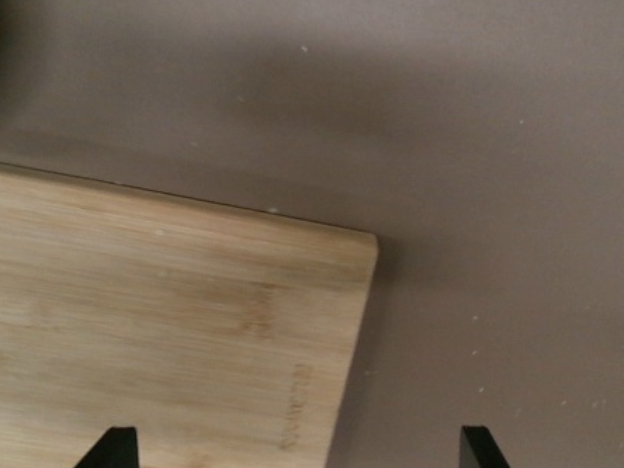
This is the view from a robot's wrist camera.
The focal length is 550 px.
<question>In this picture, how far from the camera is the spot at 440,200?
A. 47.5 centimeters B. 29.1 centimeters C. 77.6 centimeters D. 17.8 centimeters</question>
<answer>B</answer>
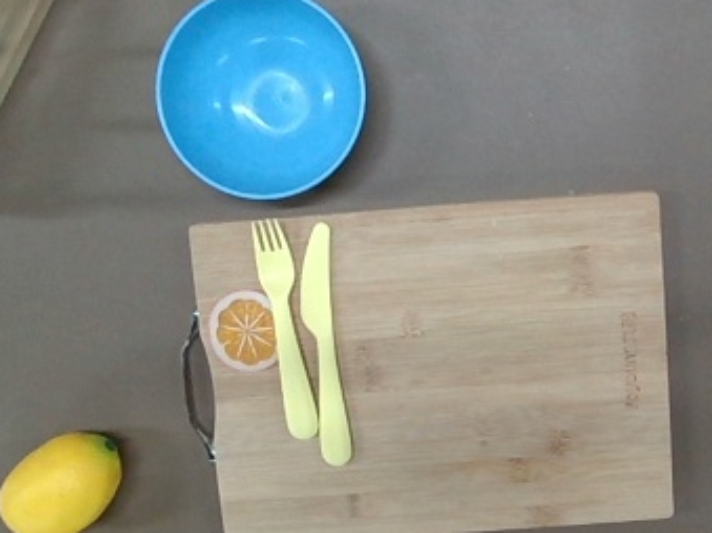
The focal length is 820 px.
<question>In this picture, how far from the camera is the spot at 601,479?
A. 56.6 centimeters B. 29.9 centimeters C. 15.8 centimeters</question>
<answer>A</answer>
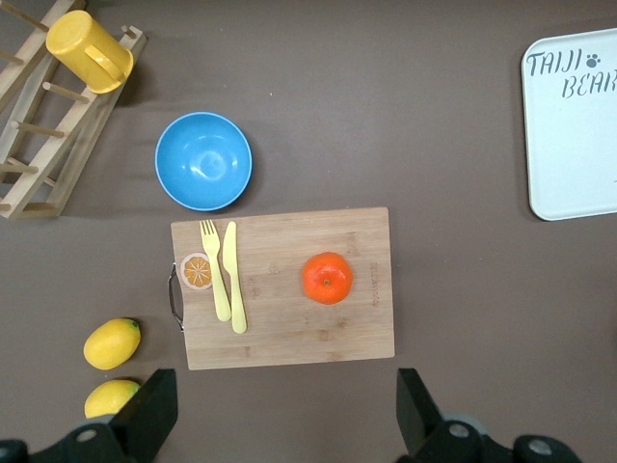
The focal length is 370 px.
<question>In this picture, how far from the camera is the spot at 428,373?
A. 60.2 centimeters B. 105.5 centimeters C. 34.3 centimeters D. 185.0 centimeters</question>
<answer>A</answer>
